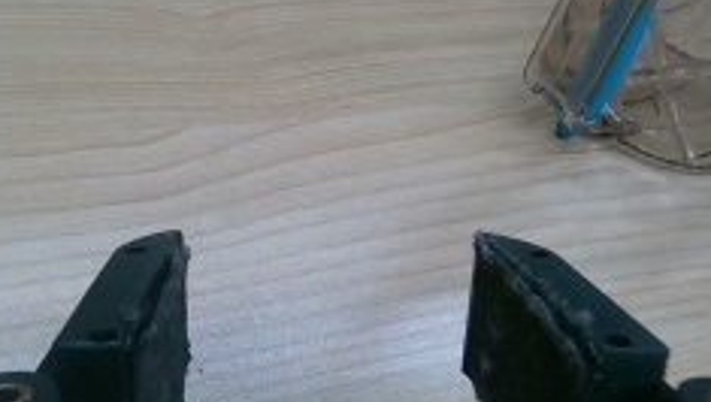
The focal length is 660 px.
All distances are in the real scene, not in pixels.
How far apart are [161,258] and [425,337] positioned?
0.08 meters

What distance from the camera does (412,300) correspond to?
6.30 inches

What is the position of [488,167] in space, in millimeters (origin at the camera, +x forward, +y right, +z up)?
(196, 37, 9)

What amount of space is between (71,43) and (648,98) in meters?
0.17

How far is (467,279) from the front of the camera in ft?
0.55

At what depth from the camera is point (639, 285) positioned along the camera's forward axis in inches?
7.17

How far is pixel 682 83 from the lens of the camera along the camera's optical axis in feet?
0.65

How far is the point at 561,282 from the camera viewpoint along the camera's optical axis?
9.1 centimetres

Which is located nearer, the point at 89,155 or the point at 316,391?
the point at 316,391

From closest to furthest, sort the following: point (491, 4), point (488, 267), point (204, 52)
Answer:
point (488, 267) < point (204, 52) < point (491, 4)

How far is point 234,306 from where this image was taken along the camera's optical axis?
14.6 centimetres

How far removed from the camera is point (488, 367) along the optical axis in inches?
3.85

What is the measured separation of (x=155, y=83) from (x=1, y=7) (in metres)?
0.05

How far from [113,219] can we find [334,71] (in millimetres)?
87

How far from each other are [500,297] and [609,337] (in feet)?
0.06

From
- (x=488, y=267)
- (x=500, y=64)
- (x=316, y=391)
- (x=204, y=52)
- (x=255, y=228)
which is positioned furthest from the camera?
(x=500, y=64)

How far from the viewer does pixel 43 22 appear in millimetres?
188

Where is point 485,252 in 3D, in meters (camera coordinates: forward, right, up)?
(0.101, 0.019, -0.008)

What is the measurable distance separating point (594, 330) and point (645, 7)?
115 mm

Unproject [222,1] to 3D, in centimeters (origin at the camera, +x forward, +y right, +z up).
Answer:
(21.4, -4.4, 6.5)

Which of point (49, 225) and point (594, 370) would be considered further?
point (49, 225)

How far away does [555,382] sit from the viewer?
8.1cm

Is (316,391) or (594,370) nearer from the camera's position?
(594,370)
